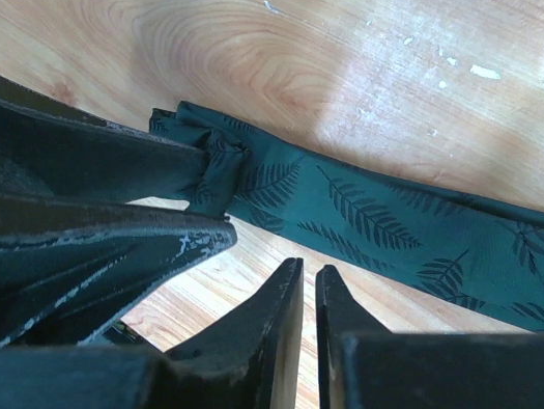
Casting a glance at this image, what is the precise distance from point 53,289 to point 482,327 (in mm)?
146

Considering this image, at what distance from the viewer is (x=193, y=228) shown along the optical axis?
0.148 meters

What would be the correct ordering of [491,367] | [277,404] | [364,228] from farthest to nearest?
[364,228]
[277,404]
[491,367]

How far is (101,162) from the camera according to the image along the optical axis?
0.533 feet

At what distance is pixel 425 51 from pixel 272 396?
0.114 m

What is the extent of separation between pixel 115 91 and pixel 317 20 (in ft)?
0.355

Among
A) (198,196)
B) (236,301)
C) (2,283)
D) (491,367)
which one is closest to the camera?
(491,367)

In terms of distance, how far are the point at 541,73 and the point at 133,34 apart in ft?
0.533

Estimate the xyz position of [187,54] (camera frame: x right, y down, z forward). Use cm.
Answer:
(-3.4, -6.2, 19.0)

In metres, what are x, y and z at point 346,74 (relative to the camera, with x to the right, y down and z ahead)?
(0.027, -0.046, 0.157)

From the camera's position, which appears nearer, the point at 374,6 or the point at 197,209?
the point at 374,6

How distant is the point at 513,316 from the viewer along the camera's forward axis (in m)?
0.143

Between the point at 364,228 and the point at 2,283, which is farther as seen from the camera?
the point at 364,228

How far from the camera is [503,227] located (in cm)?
13.4

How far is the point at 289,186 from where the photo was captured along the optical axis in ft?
0.568

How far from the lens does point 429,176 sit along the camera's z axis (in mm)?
152

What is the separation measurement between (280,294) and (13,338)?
0.256ft

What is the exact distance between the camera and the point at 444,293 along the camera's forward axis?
15.4 cm

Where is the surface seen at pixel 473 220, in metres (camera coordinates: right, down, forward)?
(0.066, 0.005, 0.139)

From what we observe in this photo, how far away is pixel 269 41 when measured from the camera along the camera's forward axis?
168 mm

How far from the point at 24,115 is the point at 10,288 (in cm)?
5.0

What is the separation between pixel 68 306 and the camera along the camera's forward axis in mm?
145
